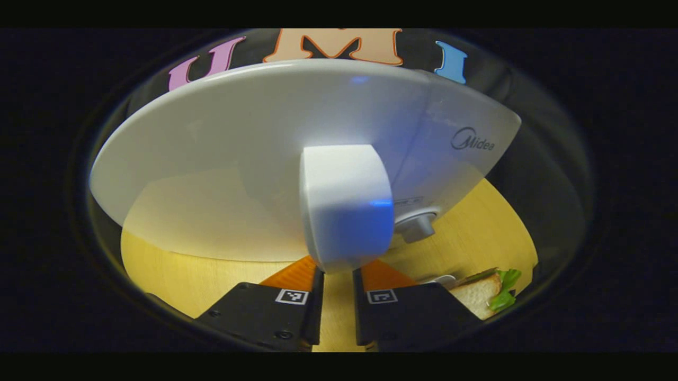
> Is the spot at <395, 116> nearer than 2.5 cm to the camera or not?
no
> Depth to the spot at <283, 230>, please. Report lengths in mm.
Approximately 104 mm.
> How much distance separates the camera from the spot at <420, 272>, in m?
Looks like 0.193 m.
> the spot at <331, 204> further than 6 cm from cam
no
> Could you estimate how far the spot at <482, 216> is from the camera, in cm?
Looks like 26.8 cm.
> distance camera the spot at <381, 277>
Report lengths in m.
Estimated at 0.089 m.
